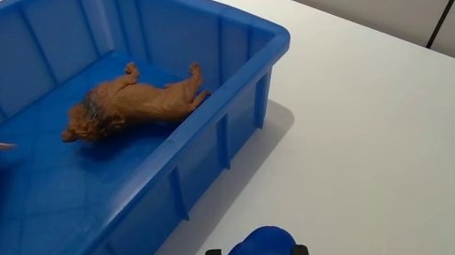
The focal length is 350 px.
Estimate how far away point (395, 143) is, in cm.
26.1
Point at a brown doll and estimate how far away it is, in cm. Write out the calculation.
Location: (120, 103)
Edges: (69, 111), (202, 81)
Size in pixels = √((202 − 69)² + (111 − 81)²) = 136 px
True size ≈ 9.2 cm
Depth = focal length × true size ÷ size in pixels = 350 × 9.2 ÷ 136 = 23.7 cm
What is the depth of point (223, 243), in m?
0.20
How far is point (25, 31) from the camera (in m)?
0.24
